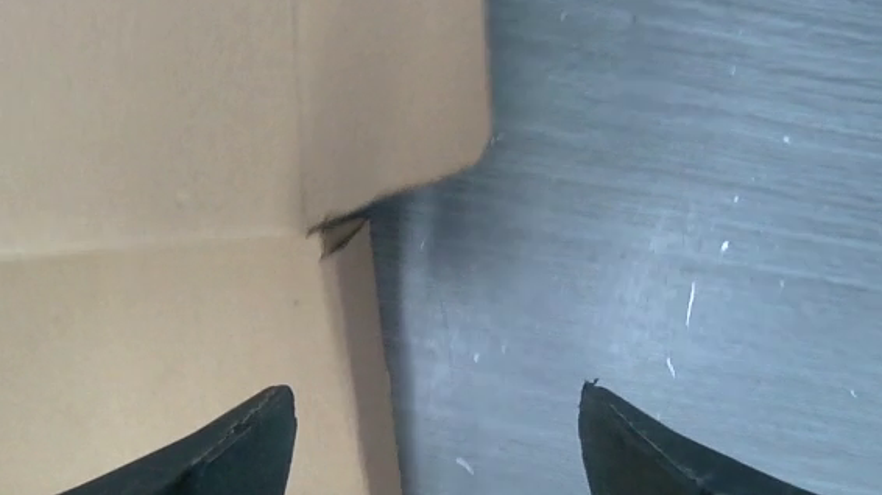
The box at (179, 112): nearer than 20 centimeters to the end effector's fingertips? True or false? true
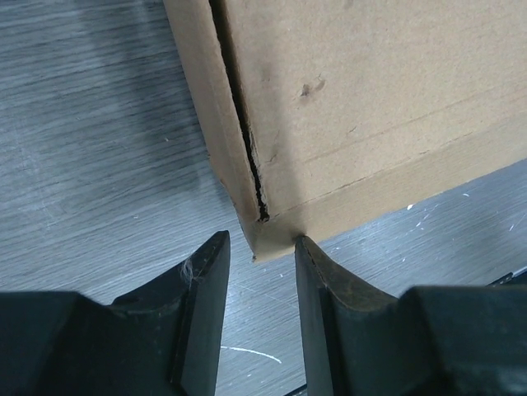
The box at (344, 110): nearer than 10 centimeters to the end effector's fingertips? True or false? true
